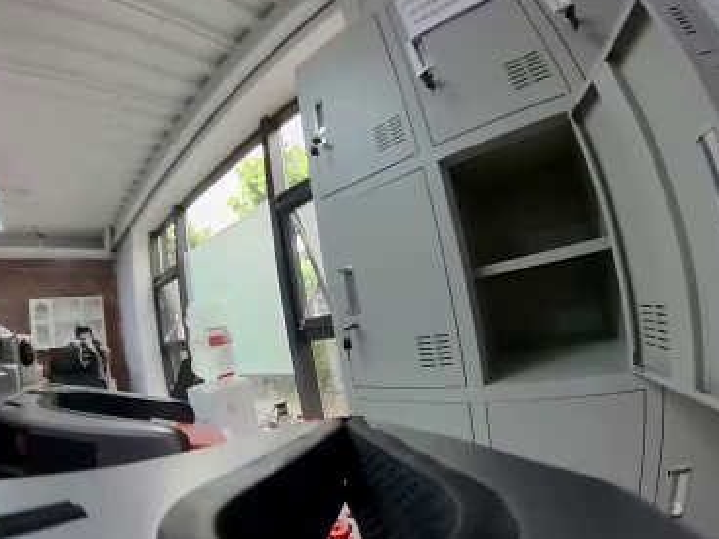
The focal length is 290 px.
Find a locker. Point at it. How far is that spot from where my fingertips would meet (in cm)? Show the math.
Where the fingertips would meet: pixel (332, 408), depth ≈ 10.7 cm
Locker: pixel (380, 237), depth ≈ 58.6 cm
Ahead = object depth − fingertip depth = 58.6 − 10.7 = 47.9 cm
Right of the fingertips ≈ 6.5 cm
Down from the fingertips ≈ -11.9 cm
Straight-line distance = √(ahead² + right² + down²) = √(47.9² + 6.5² + (-11.9)²) = 49.8 cm
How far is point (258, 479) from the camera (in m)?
0.06
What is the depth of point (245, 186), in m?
2.15
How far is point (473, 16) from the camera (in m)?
0.45
